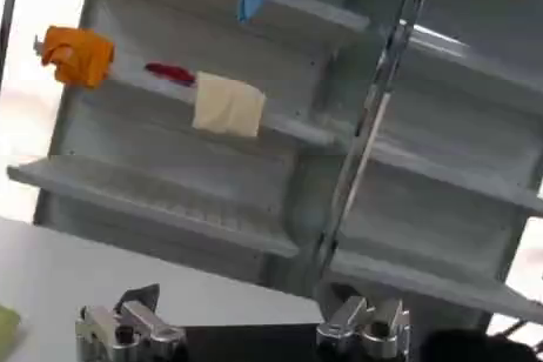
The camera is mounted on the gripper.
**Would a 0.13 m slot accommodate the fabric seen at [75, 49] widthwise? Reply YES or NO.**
NO

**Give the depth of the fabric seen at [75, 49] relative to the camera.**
1064 mm

